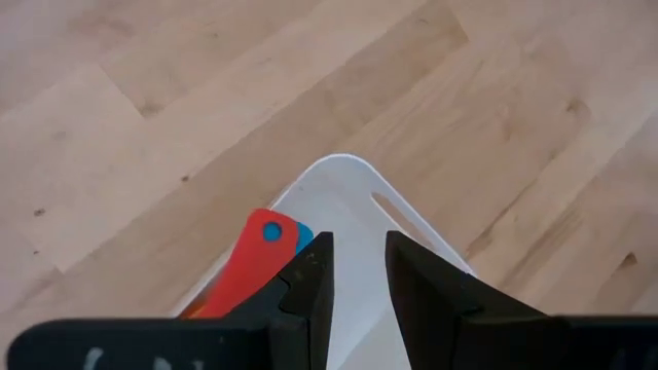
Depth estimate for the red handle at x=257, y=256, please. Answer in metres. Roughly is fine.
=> 0.18 metres.
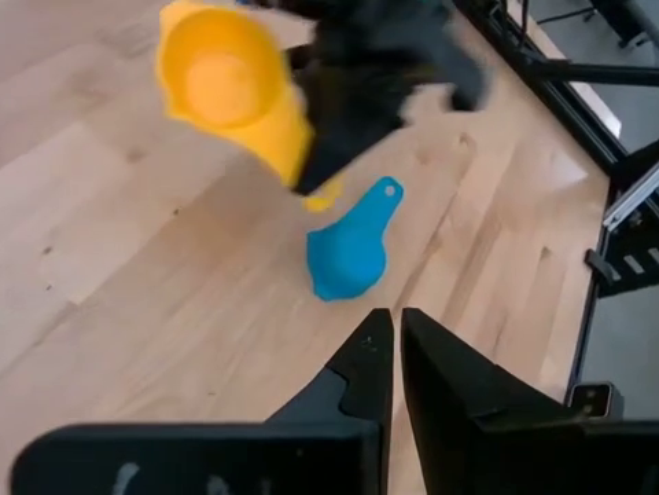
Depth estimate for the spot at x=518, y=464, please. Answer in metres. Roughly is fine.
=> 0.05 metres.
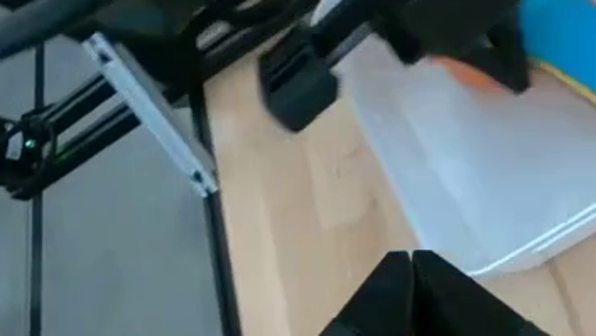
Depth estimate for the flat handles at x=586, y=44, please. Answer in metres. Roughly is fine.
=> 0.24 metres.
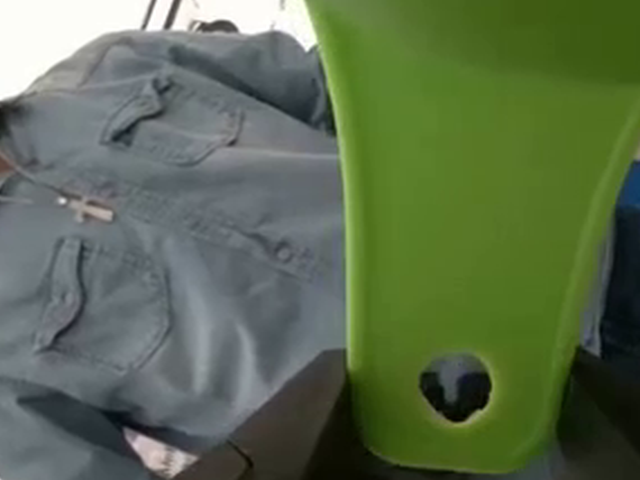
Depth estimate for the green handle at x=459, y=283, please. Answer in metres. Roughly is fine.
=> 0.09 metres.
